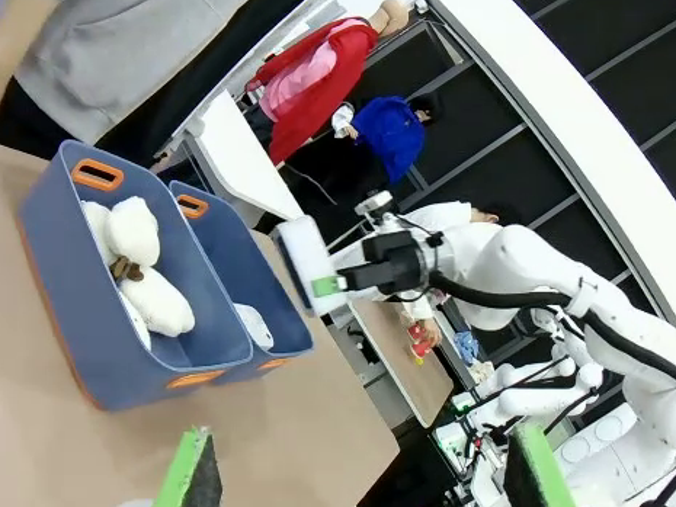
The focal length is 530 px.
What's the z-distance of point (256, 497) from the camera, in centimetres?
57 cm

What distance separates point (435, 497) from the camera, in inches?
76 in

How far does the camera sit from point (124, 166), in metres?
0.61 m

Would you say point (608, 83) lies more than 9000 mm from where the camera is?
nope

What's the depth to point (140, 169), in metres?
0.63 m

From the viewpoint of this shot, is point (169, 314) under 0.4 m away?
nope

